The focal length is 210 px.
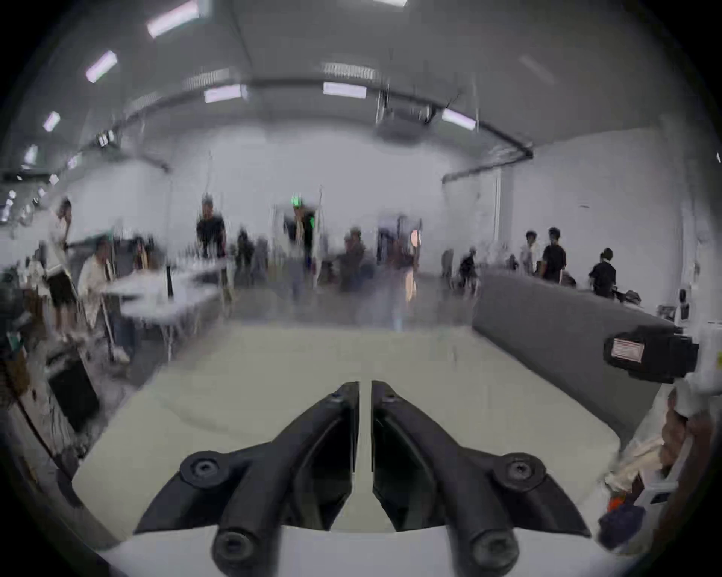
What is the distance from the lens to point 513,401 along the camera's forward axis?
740 millimetres

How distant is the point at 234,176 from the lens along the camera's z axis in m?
5.66

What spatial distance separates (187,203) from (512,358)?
900.7 centimetres

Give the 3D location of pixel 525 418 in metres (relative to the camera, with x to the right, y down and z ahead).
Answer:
(0.685, 0.541, 0.611)

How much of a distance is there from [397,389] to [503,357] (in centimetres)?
80.3

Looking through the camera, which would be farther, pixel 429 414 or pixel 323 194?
pixel 323 194

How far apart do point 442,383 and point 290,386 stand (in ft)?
2.33

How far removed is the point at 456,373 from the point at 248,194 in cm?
734.5

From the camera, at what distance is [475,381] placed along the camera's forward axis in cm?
93.0

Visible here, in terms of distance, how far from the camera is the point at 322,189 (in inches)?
248.73

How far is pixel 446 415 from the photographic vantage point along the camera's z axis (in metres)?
0.71

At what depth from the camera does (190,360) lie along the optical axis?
2.840 feet

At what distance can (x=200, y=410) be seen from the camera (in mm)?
577

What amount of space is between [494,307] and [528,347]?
15.91 inches

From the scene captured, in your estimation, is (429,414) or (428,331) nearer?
(429,414)

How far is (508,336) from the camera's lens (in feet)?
3.81

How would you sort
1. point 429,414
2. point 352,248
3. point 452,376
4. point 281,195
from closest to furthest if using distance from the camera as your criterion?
point 429,414 < point 452,376 < point 352,248 < point 281,195

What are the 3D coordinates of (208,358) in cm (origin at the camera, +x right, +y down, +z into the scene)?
(-82.5, 37.6, 93.1)

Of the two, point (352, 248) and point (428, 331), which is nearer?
point (428, 331)

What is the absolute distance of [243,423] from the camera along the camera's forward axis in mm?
584

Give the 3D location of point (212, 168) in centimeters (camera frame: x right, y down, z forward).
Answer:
(-507.4, -413.0, 539.0)

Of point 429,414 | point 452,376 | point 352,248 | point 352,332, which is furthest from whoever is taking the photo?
point 352,248

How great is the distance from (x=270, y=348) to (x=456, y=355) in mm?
1137
